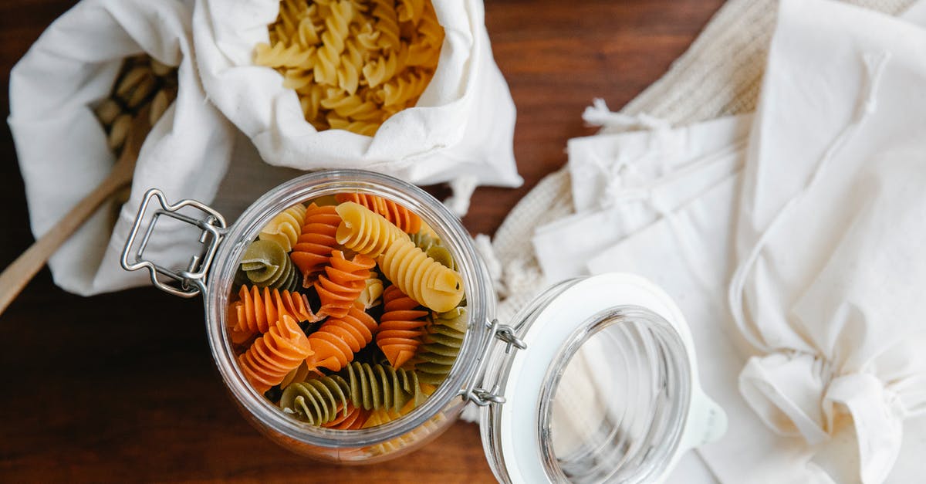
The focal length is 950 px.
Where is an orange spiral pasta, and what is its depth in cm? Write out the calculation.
Pixel: (265, 310)
Edge pixels: (228, 319), (307, 301)
Span in the image = √((307 - 228)² + (319 - 301)²) = 81 px
Real span ≈ 2.9 cm
Depth = focal length × real span / span in the image = 950 × 2.9 / 81 = 34.0 cm
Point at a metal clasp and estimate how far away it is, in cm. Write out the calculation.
Pixel: (196, 261)
Edge pixels: (162, 192), (182, 296)
Span in the image = √((182 - 162)² + (296 - 192)²) = 106 px
Real span ≈ 3.9 cm
Depth = focal length × real span / span in the image = 950 × 3.9 / 106 = 35.0 cm
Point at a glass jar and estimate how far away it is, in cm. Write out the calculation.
Pixel: (519, 374)
Edge pixels: (126, 248), (723, 429)
Span in the image = √((723 - 126)² + (429 - 248)²) = 624 px
Real span ≈ 24.1 cm
Depth = focal length × real span / span in the image = 950 × 24.1 / 624 = 36.7 cm
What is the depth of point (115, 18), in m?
0.40
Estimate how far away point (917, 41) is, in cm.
43.9
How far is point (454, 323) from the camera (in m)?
0.35
